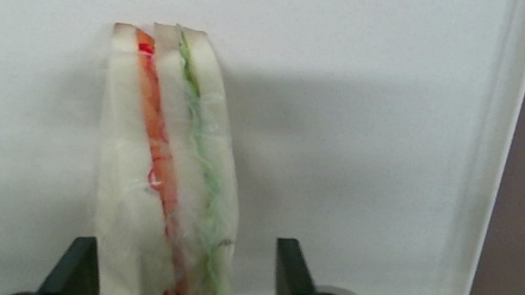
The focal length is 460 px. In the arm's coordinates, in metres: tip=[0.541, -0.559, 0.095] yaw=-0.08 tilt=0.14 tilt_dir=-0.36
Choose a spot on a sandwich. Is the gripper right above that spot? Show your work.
Sandwich: pixel (169, 184)
Going straight down, the gripper lands at: (187, 245)
Error right in the image ~ -0.006 m
Error up in the image ~ 0.020 m
Image right, in the arm's axes = (cos(yaw), sin(yaw)) = (cos(-0.08), sin(-0.08)) = (0.997, -0.080)
Image up, in the arm's axes = (-sin(yaw), cos(yaw)) = (0.080, 0.997)
Move = error right * image right + error up * image up = -0.006 * (0.997, -0.080) + 0.020 * (0.080, 0.997) = (-0.004, 0.020) m
Target = tip + move = (0.541, -0.559) + (-0.004, 0.020) = (0.537, -0.539) m
Distance to move = sqrt((-0.004)**2 + 0.020**2) = 0.02040 m
Lined up (within 0.02 m)? 0.02040 >= 0.02, so no
